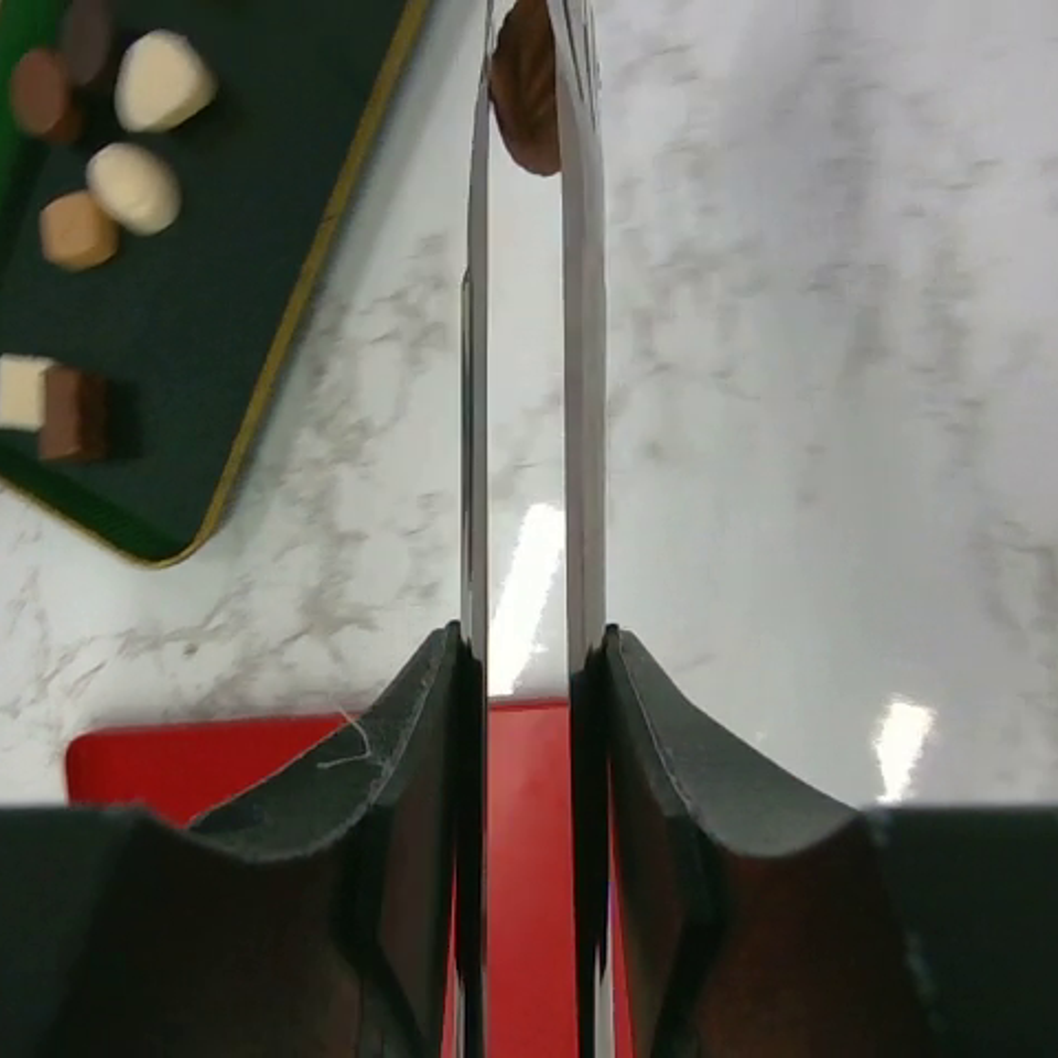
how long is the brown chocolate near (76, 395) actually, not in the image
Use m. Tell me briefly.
I'd guess 0.035 m.
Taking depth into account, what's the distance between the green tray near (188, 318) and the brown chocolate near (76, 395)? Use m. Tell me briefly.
Estimated: 0.053 m.
